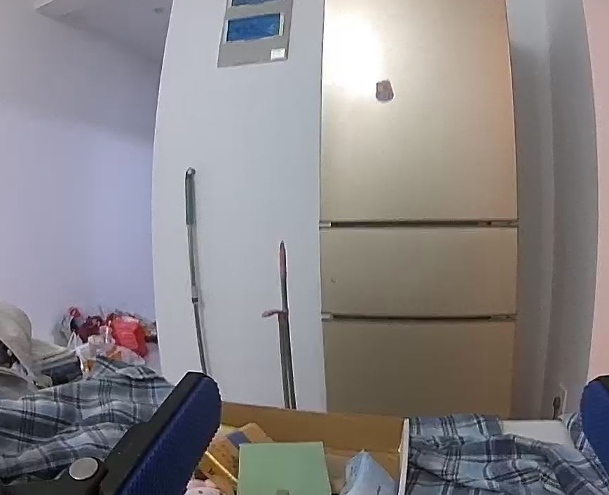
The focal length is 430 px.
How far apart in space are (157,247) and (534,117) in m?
1.692

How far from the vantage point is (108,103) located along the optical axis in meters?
3.128

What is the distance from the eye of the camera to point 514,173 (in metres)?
0.996

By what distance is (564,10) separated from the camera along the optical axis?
1.129m

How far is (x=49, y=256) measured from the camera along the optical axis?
2.689 metres

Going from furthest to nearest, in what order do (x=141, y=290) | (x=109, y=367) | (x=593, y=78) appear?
(x=141, y=290)
(x=593, y=78)
(x=109, y=367)

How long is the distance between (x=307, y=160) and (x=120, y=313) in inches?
90.88

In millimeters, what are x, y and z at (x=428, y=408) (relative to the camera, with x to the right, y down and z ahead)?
(326, 444, 1087)

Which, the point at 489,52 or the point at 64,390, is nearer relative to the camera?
the point at 64,390

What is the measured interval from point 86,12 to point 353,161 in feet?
8.634

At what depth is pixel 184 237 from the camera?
185.7cm

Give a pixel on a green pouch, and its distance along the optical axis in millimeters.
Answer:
(282,493), 281 millimeters

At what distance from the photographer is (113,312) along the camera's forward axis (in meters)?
3.223

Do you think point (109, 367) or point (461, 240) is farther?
point (461, 240)

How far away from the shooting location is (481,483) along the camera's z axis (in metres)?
0.310

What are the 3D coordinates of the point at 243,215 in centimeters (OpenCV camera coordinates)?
(-25.4, -13.0, 176.9)

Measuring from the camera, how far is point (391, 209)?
1.091 metres

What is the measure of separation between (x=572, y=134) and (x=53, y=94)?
3.141m
